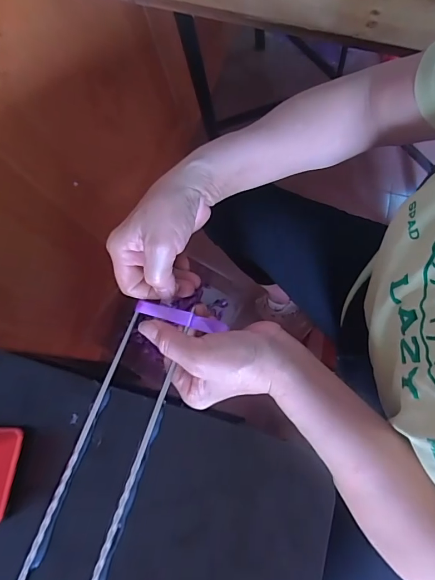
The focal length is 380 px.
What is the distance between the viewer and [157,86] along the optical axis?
87.7cm

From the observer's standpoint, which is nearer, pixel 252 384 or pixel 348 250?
pixel 252 384

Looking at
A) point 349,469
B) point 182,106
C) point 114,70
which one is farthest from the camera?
point 182,106

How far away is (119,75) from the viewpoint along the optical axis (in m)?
0.753

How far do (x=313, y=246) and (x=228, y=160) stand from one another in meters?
0.333

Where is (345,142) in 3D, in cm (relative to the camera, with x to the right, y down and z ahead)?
(12.8, -14.9, 34.3)

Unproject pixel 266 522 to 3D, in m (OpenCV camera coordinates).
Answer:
(0.041, 0.166, 0.320)

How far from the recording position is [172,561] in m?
0.321

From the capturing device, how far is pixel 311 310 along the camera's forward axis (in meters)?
0.631

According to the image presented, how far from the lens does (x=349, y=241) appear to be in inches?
23.57

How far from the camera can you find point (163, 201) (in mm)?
300

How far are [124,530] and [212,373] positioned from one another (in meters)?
0.124

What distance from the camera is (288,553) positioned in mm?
314

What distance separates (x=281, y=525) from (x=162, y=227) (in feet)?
0.789

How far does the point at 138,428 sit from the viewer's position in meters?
0.343

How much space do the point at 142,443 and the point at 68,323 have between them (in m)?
0.617

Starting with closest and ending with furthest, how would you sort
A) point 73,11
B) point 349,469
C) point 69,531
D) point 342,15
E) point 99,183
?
point 349,469, point 69,531, point 342,15, point 73,11, point 99,183

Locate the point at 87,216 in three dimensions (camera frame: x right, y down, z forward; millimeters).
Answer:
(-270, -170, 842)

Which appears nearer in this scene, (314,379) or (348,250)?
(314,379)

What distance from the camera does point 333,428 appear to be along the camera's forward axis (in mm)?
303

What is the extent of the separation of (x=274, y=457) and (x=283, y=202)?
0.388m

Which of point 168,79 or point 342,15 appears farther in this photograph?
point 168,79

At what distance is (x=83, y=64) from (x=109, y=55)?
5.8 centimetres
